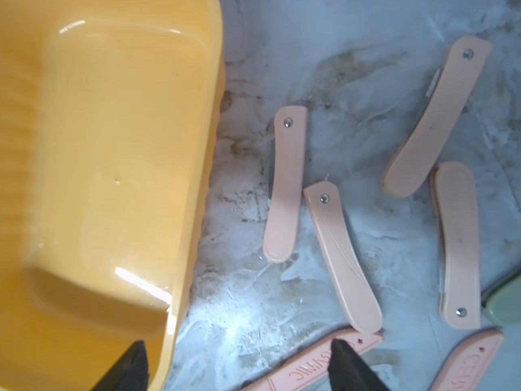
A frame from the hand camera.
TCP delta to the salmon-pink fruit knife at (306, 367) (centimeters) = 5 to the right, 10 down, 6 forward
